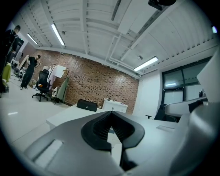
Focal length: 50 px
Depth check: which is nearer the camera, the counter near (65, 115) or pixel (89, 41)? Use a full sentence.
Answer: Comparing the counter near (65, 115) with pixel (89, 41), the nearer to the camera is the counter near (65, 115).
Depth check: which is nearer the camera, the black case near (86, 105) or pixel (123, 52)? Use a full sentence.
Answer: Comparing the black case near (86, 105) with pixel (123, 52), the nearer to the camera is the black case near (86, 105).
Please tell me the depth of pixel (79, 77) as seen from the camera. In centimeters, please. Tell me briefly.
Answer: In camera coordinates, pixel (79, 77) has a depth of 213.2 centimeters.
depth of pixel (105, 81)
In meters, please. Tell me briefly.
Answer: The range from the camera to pixel (105, 81) is 2.421 meters.
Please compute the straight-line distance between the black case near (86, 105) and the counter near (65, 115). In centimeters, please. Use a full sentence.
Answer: Going straight from the black case near (86, 105) to the counter near (65, 115) covers 27.5 centimeters.
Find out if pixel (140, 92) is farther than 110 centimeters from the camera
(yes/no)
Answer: Yes.
